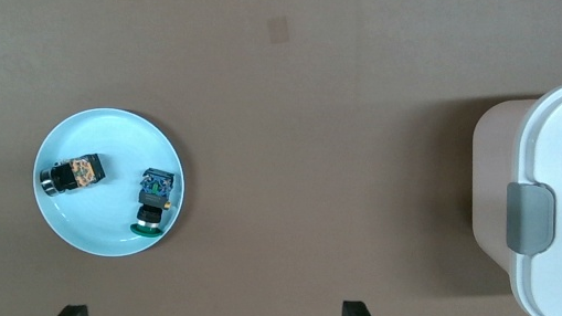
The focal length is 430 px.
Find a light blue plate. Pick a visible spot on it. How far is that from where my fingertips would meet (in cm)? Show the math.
Where the fingertips would meet: pixel (218, 311), depth ~ 16.4 cm
Light blue plate: pixel (93, 217), depth ~ 54.7 cm
Ahead = object depth - fingertip depth = 54.7 - 16.4 = 38.3 cm
Right of the fingertips ~ -18.4 cm
Down from the fingertips ~ 2.4 cm
Distance = sqrt(ahead**2 + right**2 + down**2) = sqrt(38.3**2 + (-18.4)**2 + 2.4**2) = 42.6 cm
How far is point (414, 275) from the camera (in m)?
0.551
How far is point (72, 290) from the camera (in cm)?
56.4
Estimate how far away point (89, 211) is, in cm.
54.6
